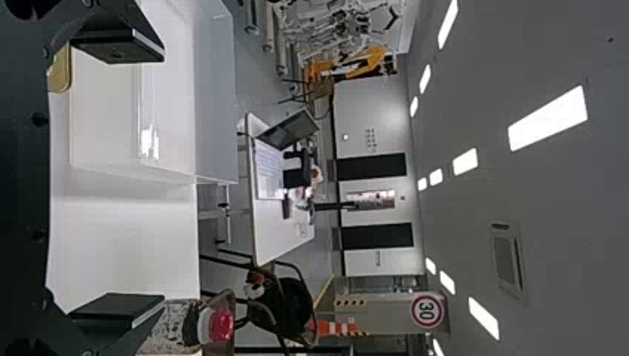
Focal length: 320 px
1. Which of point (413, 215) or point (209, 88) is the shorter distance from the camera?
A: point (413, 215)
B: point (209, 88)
B
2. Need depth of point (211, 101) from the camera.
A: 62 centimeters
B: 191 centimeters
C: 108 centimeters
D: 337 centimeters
A
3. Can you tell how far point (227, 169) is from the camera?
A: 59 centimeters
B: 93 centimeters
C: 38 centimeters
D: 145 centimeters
A
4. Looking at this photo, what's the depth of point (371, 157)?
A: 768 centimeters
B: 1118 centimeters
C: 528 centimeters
A
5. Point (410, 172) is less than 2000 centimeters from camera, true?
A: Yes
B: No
A
